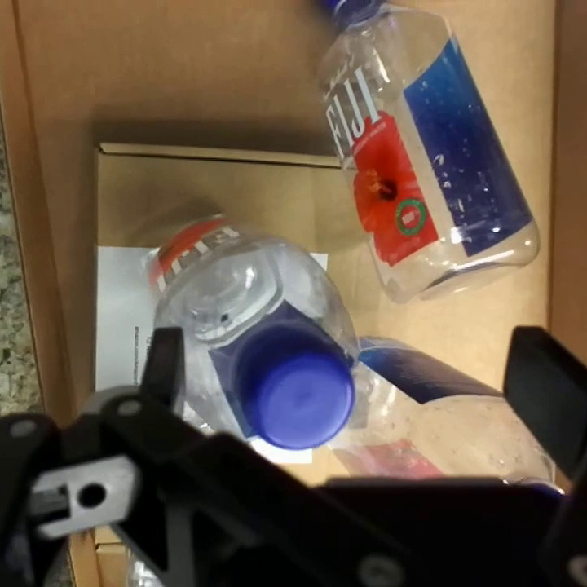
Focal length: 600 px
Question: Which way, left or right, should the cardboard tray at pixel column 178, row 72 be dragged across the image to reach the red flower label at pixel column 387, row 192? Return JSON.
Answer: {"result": "right"}

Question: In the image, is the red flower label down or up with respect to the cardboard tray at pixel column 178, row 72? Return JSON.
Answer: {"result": "down"}

